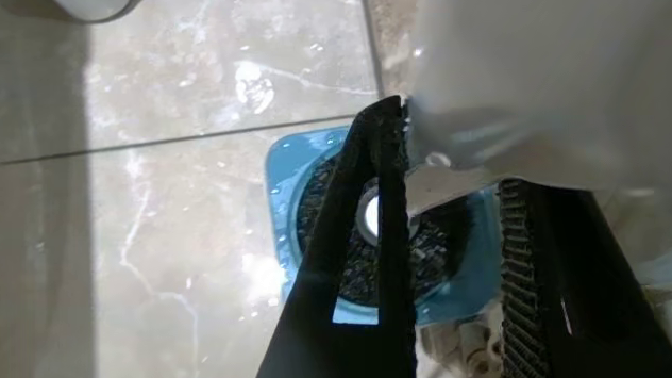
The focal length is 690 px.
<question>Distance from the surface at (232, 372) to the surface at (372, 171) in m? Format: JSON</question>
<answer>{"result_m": 0.42}</answer>
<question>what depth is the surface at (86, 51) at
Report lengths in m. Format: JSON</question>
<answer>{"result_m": 0.54}</answer>
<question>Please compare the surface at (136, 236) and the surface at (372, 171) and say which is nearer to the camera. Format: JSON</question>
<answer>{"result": "surface at (372, 171)"}</answer>
